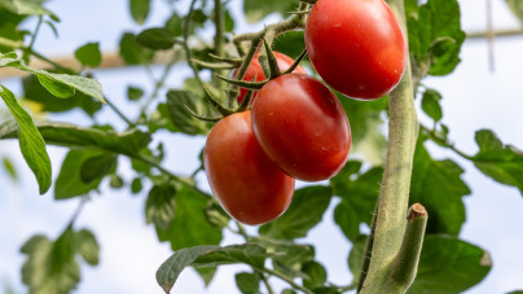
Depth reading at the red tomato @ (x=245, y=172)?
Answer:
~16.8 inches
What does the red tomato @ (x=245, y=172) measure lengthwise?
Answer:
~1.5 inches
Give me the depth of the ripe red tomato cluster @ (x=306, y=108).
Answer:
~16.1 inches
